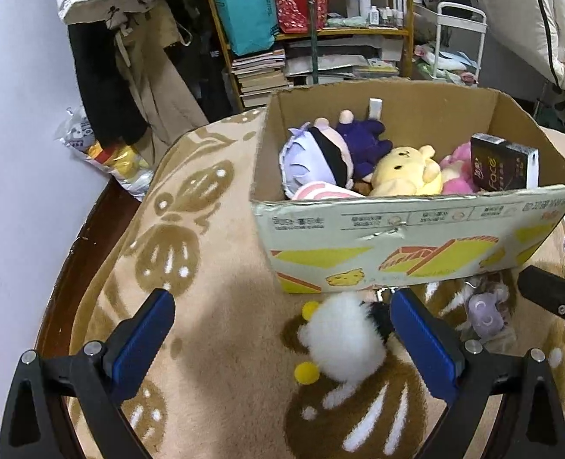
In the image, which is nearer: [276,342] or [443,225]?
[443,225]

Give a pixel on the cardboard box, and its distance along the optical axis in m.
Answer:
[415,228], 0.133 m

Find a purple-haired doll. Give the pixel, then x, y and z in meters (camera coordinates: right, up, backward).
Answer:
(321, 154), at (0.032, 0.061, -0.209)

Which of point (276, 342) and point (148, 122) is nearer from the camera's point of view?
point (276, 342)

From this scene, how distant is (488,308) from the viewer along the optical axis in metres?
0.167

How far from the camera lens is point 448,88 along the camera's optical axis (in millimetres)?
189

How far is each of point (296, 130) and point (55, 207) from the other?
98.2cm

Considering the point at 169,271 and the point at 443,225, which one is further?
the point at 169,271

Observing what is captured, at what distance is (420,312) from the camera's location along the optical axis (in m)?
0.087

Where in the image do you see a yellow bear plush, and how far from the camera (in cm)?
(407, 172), 19.1 cm

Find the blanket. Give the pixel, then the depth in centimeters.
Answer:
(209, 262), 25.9 centimeters

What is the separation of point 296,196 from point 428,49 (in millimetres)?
924

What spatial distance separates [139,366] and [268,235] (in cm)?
9.5

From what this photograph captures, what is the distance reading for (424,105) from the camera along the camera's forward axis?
0.207 m

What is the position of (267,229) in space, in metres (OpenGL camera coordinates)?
(-0.008, 0.000, -0.141)

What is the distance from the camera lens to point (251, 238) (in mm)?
263

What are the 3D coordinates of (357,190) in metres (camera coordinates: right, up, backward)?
(0.070, 0.036, -0.240)

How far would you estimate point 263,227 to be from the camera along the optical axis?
14.0 cm

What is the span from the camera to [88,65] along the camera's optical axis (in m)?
0.529

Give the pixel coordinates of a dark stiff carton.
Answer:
(502, 165)

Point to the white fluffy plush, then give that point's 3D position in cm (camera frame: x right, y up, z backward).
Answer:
[345,338], at (3.7, -6.5, -14.7)

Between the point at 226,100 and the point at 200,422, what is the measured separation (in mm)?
1039

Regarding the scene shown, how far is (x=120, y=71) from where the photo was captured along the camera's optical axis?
0.615m
